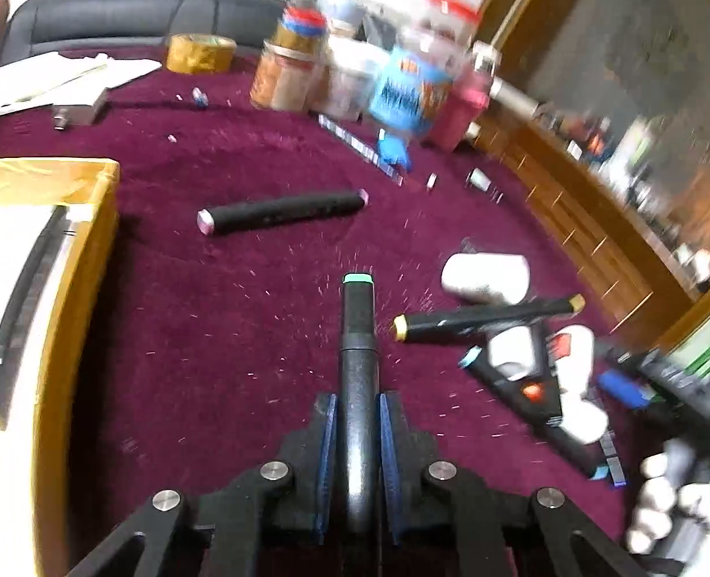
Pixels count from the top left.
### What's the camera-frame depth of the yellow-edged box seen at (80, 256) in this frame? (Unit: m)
roughly 0.124 m

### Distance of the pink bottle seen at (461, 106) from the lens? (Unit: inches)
roughly 18.5 in

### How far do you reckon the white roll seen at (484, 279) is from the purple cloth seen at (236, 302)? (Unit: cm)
roughly 16.8 cm

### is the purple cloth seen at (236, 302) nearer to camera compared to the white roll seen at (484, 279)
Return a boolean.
true

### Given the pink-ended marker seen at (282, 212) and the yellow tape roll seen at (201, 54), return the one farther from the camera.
the yellow tape roll

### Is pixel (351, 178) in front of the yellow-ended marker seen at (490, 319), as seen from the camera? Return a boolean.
false

